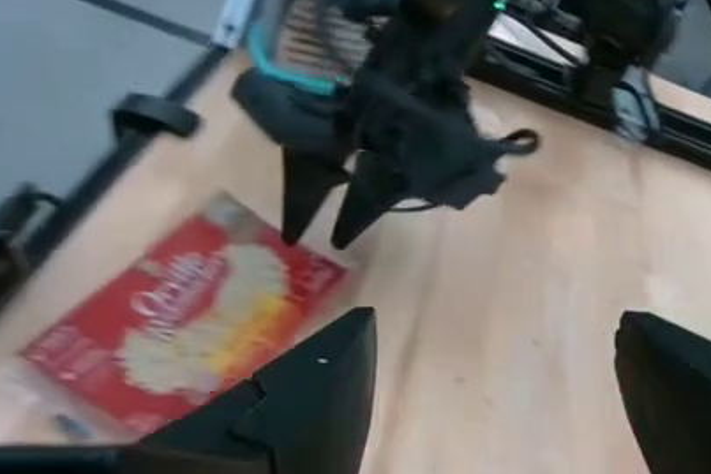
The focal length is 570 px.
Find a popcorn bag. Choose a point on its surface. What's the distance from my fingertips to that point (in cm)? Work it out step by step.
Where the fingertips would meet: pixel (493, 331), depth ~ 10.9 cm
Popcorn bag: pixel (210, 305), depth ~ 34.4 cm
Ahead = object depth - fingertip depth = 34.4 - 10.9 = 23.5 cm
Right of the fingertips ~ -14.8 cm
Down from the fingertips ~ 2.5 cm
Straight-line distance = sqrt(ahead**2 + right**2 + down**2) = sqrt(23.5**2 + (-14.8)**2 + 2.5**2) = 27.9 cm
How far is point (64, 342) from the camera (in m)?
0.301
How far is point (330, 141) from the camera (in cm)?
31.4
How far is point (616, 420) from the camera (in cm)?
39.6
